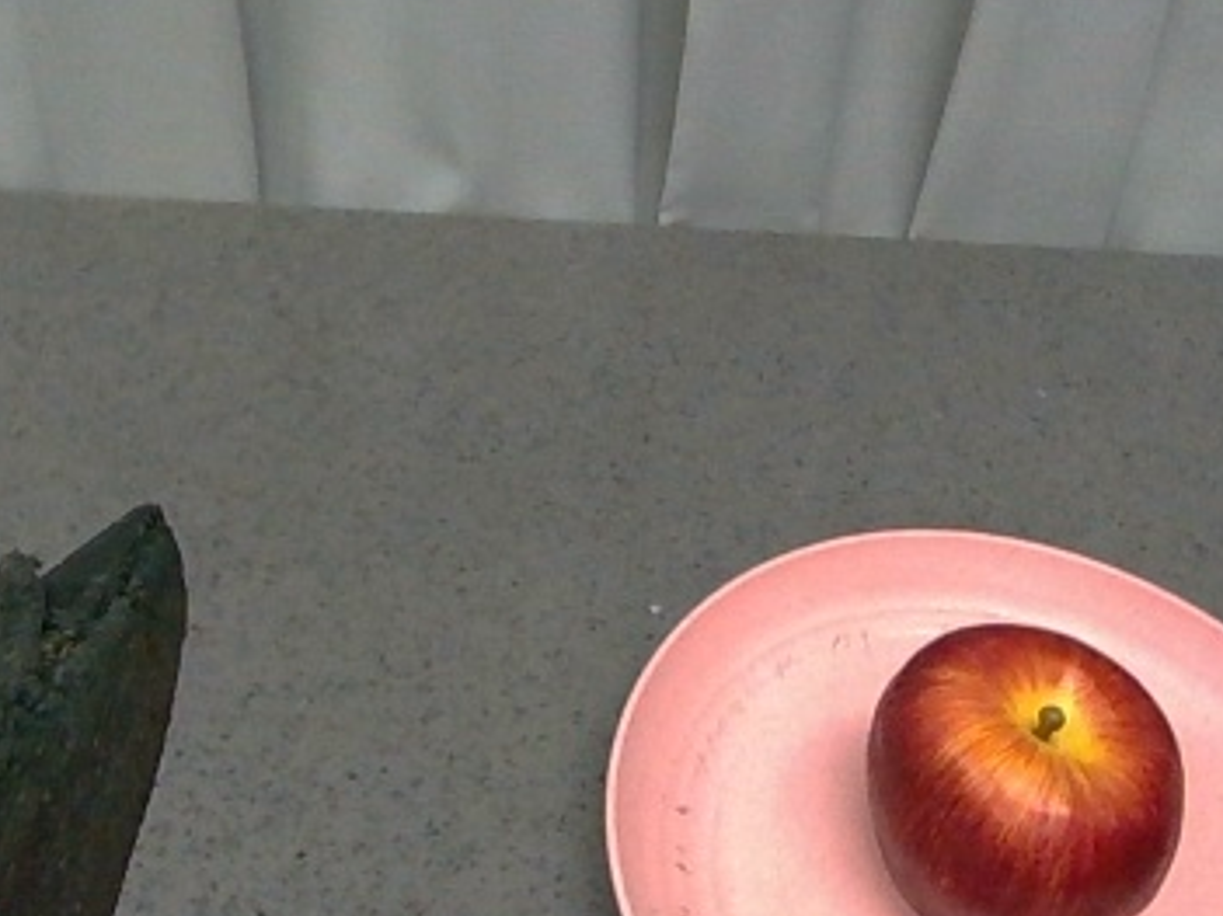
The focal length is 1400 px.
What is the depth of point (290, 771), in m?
0.414
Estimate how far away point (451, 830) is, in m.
0.400
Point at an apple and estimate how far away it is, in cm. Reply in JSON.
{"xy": [1022, 757], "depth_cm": 34.0}
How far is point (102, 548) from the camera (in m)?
0.091
